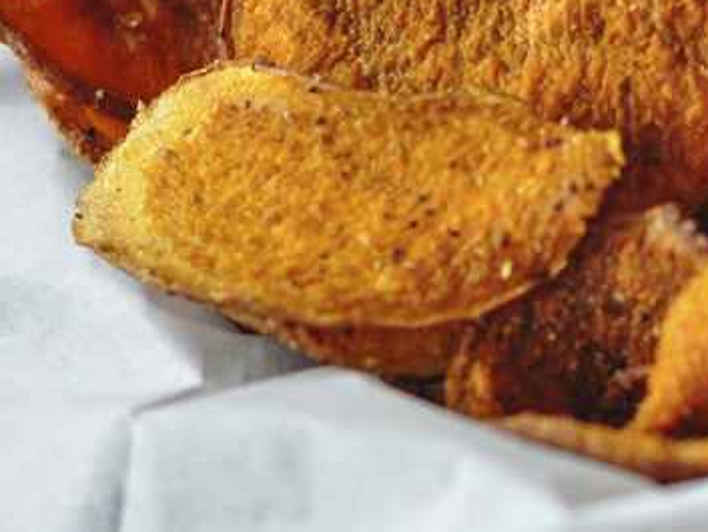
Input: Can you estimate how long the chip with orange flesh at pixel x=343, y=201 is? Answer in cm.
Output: 5.0 centimeters.
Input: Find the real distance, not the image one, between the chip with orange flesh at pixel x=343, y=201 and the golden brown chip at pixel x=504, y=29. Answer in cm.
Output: 2.5 centimeters.
